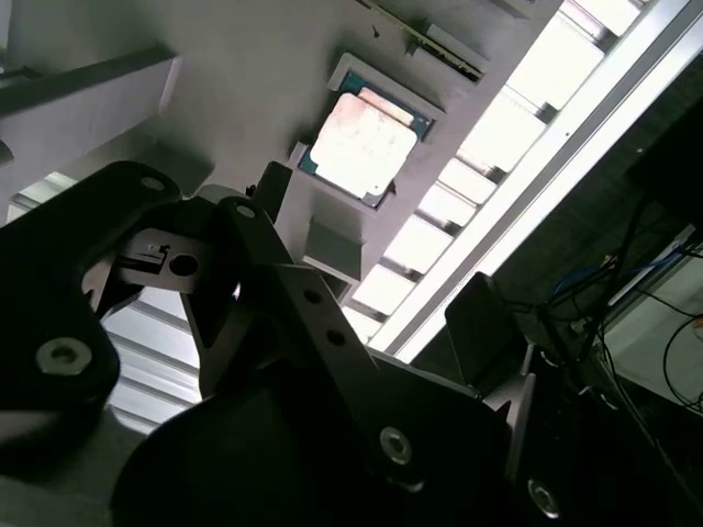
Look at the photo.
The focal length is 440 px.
> Depth-wise, the surface at (624, 235) or the cpu at (364, 143): which comes first? Answer in a sentence.
Of the surface at (624, 235) and the cpu at (364, 143), nearest the camera position is the cpu at (364, 143).
> Depth-wise, the surface at (289, 452) or the surface at (543, 283): which comes first? Answer in a sentence.
Of the surface at (289, 452) and the surface at (543, 283), nearest the camera position is the surface at (289, 452).
> Depth-wise, the surface at (648, 325) or the surface at (412, 419): which comes first? Answer in a sentence.
Of the surface at (648, 325) and the surface at (412, 419), nearest the camera position is the surface at (412, 419).
> Depth-wise, the surface at (294, 326) or the surface at (254, 172): which comes first? Answer in a sentence.
Of the surface at (294, 326) and the surface at (254, 172), nearest the camera position is the surface at (294, 326).
> Estimate how far the surface at (543, 283) lies from the cpu at (364, 143) in the physical scene. Answer in a sentence.
Taking depth into account, the cpu at (364, 143) and the surface at (543, 283) are 122.1 cm apart.
